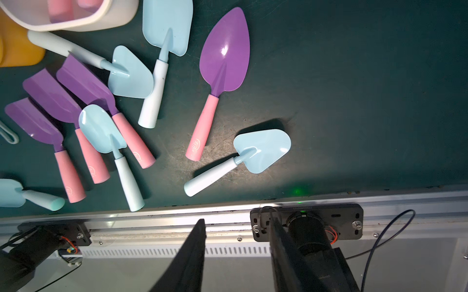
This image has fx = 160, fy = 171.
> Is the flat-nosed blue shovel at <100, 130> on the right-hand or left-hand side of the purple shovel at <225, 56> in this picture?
Left.
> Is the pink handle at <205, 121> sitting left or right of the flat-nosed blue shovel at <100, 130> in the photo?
Right.
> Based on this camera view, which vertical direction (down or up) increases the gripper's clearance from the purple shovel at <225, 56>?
Down.
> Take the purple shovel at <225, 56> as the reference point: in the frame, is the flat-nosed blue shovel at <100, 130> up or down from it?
Down.
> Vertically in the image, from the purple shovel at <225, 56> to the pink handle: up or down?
Down.
